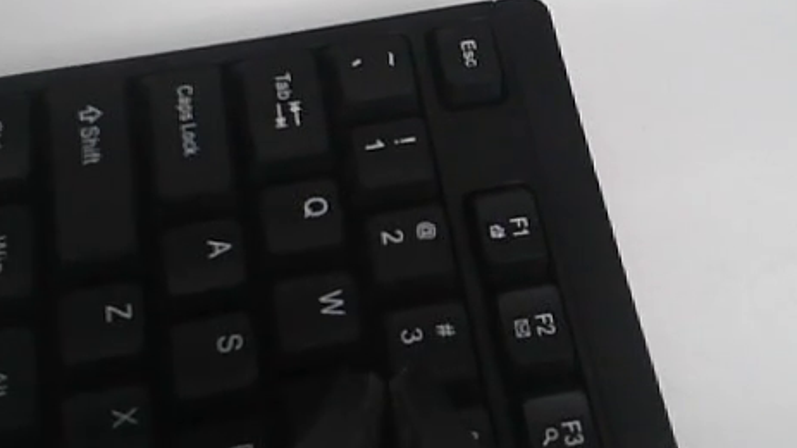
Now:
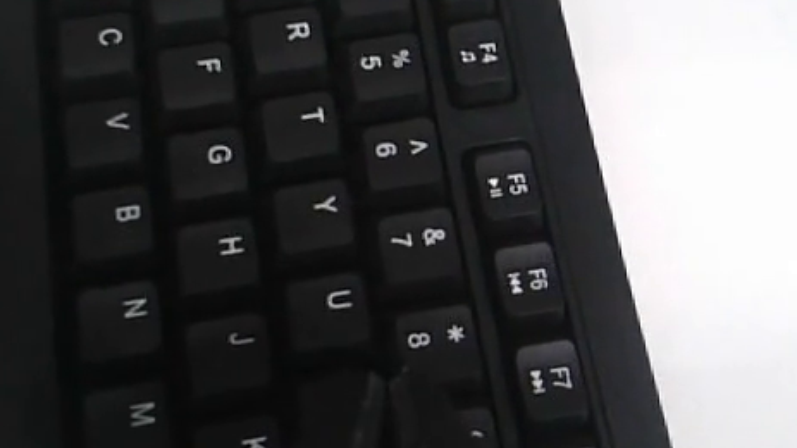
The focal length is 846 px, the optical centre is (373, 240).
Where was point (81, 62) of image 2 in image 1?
out of view
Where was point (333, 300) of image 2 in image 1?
moved
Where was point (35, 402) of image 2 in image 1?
out of view
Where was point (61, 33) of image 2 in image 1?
out of view
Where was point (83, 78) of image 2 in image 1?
out of view
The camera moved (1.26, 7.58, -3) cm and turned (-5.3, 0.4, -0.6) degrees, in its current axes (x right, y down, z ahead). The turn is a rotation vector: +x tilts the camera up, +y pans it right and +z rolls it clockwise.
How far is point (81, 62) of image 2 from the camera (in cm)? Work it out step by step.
Same point in image 1: out of view, so can't triangulate
Depth ≈ 17.2 cm
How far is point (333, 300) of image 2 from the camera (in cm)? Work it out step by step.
Same point in image 1: it moved, so can't triangulate
Depth ≈ 15.8 cm
